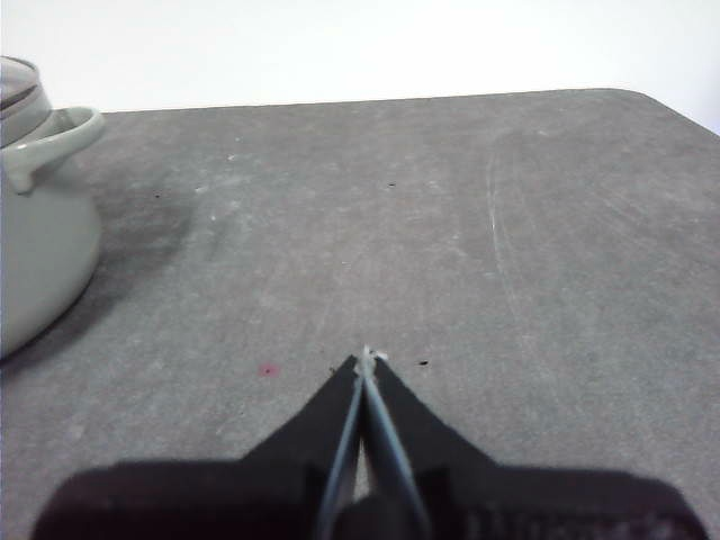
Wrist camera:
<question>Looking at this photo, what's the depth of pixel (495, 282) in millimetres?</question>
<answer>351 millimeters</answer>
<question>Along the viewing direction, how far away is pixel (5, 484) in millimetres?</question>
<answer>233 millimeters</answer>
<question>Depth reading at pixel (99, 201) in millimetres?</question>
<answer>476 millimeters</answer>
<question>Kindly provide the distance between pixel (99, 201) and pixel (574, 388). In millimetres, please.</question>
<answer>434 millimeters</answer>
